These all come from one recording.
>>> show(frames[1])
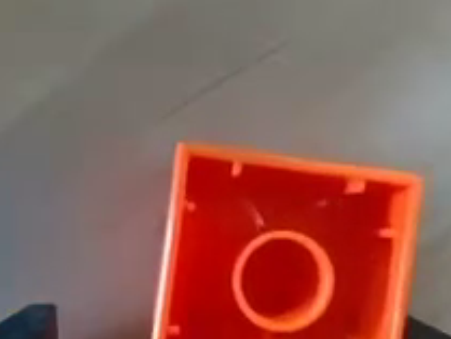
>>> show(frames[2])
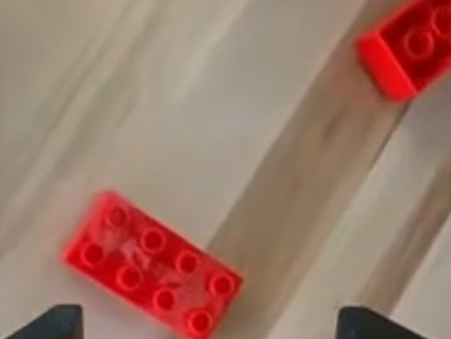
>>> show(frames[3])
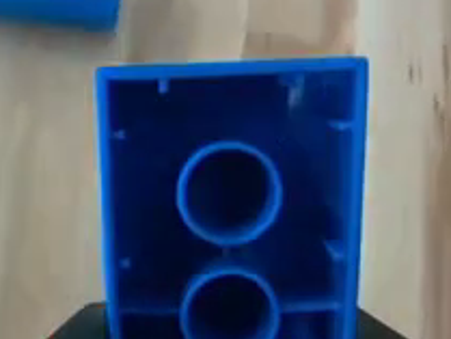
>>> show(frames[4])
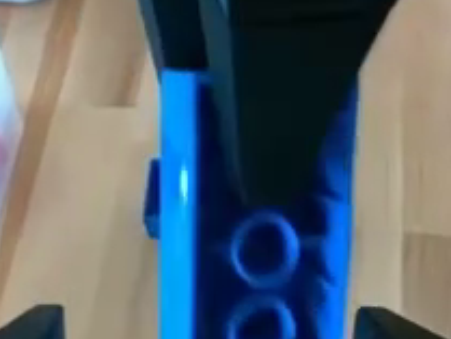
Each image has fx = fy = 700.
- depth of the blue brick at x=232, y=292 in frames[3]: 0.097 metres
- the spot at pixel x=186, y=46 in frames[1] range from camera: 0.113 metres
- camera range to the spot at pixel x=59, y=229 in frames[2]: 0.269 metres
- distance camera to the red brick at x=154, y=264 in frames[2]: 0.263 metres
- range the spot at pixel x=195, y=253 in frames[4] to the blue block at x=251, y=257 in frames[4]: 0.009 metres
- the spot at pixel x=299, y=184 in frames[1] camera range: 0.093 metres
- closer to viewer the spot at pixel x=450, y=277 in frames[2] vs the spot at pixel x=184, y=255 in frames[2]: the spot at pixel x=184, y=255 in frames[2]
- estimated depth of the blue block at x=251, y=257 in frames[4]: 0.106 metres
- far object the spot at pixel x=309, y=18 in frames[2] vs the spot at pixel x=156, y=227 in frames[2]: the spot at pixel x=309, y=18 in frames[2]
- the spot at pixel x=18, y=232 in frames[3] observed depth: 0.231 metres
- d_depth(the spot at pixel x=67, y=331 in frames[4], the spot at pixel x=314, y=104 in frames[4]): 0.208 metres
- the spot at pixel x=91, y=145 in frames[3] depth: 0.249 metres
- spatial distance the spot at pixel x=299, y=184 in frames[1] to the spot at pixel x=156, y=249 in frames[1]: 0.029 metres
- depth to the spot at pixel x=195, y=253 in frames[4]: 0.103 metres
